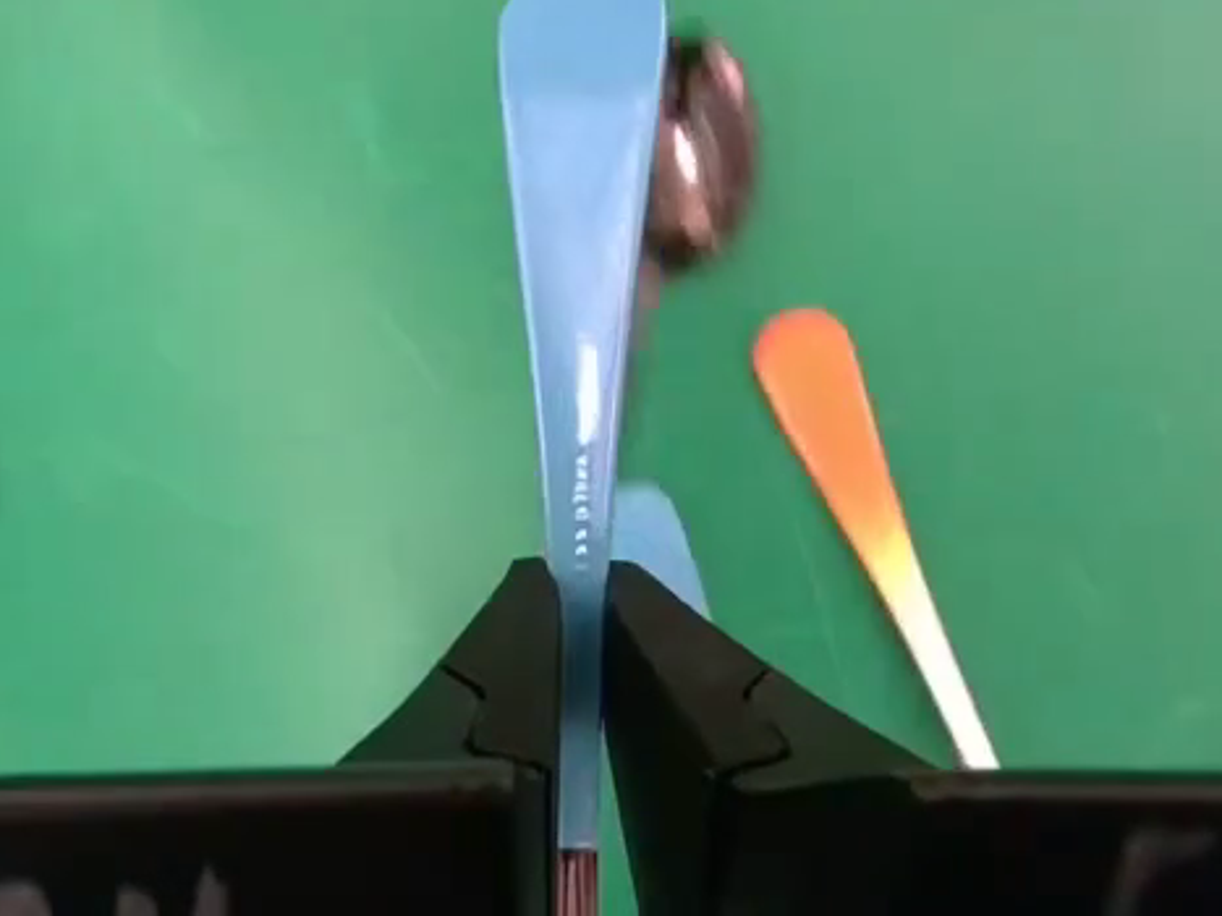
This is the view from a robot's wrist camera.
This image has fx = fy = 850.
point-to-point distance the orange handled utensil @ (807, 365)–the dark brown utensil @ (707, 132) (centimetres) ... 5.6
